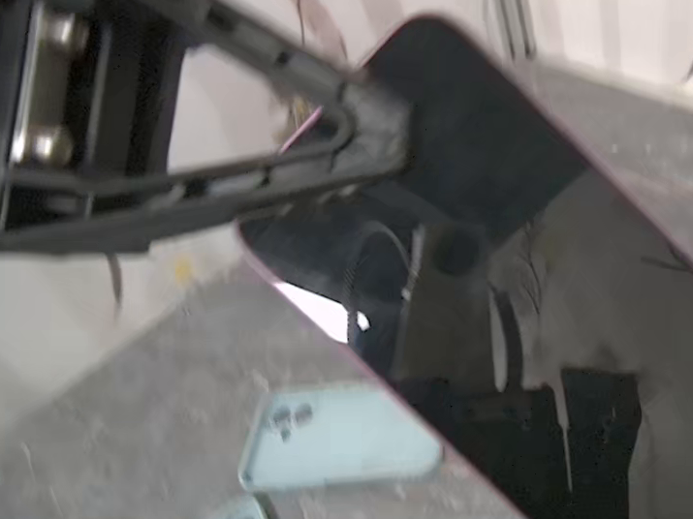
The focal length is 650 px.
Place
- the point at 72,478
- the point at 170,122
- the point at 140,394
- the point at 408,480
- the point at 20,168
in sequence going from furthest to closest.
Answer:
the point at 140,394 → the point at 72,478 → the point at 408,480 → the point at 170,122 → the point at 20,168

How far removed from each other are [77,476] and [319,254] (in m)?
0.503

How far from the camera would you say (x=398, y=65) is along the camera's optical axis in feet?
0.519

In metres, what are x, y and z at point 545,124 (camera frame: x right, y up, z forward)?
(0.048, 0.031, 0.152)

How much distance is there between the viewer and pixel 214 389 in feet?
2.001

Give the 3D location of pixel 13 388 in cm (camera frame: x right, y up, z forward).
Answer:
(-28.3, -10.8, 71.2)

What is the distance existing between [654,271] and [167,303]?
653 millimetres

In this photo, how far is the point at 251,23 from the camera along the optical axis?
153 mm

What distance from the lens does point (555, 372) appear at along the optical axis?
15.5cm

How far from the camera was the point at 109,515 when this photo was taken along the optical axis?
1.841 ft

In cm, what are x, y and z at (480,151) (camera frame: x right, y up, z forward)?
(3.3, 2.4, 15.6)

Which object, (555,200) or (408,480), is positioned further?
(408,480)

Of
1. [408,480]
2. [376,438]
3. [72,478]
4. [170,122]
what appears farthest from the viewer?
[72,478]

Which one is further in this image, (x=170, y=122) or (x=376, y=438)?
(x=376, y=438)

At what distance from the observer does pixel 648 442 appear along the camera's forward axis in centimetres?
14.9

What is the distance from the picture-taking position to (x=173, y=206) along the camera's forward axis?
5.91 inches

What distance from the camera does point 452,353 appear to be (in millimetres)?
160

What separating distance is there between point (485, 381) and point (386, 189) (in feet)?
0.164

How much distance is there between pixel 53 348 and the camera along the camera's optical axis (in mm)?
715

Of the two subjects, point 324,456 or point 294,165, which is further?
point 324,456

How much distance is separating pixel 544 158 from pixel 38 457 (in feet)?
1.910

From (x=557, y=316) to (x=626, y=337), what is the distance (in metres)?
0.018

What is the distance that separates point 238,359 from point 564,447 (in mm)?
490
